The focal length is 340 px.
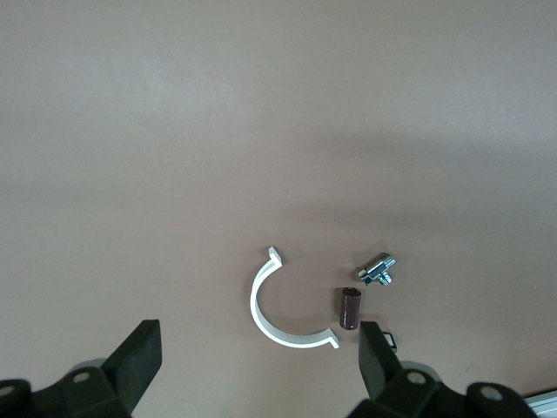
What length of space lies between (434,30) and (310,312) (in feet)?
1.459

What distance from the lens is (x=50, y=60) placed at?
44.8 centimetres

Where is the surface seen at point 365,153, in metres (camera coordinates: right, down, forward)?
(0.121, -0.084, 0.481)

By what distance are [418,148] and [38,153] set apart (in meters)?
0.545

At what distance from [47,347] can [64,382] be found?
60.7 cm

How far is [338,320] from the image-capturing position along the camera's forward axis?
557 mm

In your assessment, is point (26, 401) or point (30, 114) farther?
point (30, 114)

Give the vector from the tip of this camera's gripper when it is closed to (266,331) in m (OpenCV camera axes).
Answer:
(-0.013, 0.127, 0.373)

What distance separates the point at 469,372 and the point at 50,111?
785mm

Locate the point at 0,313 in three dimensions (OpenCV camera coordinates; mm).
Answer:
(-466, 168, 556)

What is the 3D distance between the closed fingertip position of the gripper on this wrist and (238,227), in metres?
0.355

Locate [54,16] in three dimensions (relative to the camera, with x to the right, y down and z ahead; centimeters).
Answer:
(-29.4, -25.4, 43.3)

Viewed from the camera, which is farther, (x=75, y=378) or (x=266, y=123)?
(x=266, y=123)

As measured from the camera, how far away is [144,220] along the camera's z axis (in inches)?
20.09

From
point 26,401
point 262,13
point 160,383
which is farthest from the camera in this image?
point 160,383

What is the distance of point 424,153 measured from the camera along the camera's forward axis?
0.481 metres

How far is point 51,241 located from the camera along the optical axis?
20.48 inches

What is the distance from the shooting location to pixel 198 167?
19.19 inches

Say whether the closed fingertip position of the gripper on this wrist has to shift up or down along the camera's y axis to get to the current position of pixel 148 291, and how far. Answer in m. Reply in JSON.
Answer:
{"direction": "down", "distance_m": 0.065}

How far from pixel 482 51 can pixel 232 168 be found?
1.217 ft

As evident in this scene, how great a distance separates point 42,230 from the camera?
515 mm

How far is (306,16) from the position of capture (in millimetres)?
433

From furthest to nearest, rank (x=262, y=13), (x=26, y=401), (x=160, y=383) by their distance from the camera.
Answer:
(x=160, y=383) > (x=262, y=13) > (x=26, y=401)

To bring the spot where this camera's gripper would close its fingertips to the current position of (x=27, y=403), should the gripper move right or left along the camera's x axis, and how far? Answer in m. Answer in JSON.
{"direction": "left", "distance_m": 0.063}

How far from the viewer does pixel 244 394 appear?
601 millimetres

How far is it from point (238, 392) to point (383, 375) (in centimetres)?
56.1

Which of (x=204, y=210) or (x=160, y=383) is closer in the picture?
(x=204, y=210)
